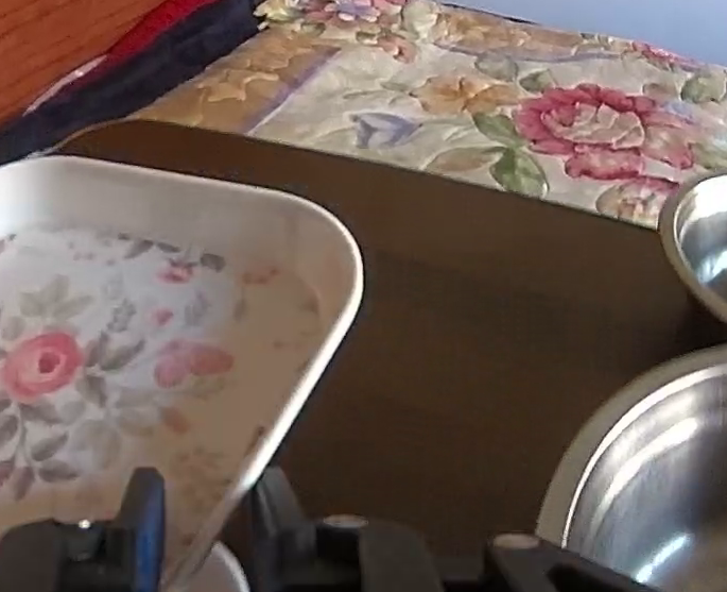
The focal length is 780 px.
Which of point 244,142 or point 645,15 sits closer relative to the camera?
point 244,142

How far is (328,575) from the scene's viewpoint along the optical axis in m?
0.095

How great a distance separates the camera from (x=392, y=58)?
122.3cm

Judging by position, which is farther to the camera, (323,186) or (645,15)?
(645,15)

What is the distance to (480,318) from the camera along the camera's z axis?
0.348m

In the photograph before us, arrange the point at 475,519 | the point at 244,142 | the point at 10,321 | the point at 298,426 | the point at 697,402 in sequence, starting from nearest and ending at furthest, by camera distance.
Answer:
the point at 10,321
the point at 697,402
the point at 475,519
the point at 298,426
the point at 244,142

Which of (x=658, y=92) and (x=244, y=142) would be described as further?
(x=658, y=92)

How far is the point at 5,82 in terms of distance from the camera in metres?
0.988

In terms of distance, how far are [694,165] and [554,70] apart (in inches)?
12.74

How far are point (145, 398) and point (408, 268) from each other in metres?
0.220

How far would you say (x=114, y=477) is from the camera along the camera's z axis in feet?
0.518

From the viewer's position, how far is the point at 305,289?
0.634ft

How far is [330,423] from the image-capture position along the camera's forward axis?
0.998 ft

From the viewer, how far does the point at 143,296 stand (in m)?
0.195

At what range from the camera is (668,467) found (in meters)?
0.231

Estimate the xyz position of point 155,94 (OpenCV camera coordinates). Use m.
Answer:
(-0.291, -0.291, 1.077)

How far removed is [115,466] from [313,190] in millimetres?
293

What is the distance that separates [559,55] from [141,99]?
0.679m

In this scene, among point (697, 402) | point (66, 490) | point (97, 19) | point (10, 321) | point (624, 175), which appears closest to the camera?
point (66, 490)

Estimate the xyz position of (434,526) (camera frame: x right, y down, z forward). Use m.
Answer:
(0.026, 0.079, 0.265)

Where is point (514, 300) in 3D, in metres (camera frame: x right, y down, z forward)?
(0.069, 0.002, 0.357)

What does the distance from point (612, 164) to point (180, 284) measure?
0.880 m

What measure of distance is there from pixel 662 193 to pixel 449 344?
69.0 cm
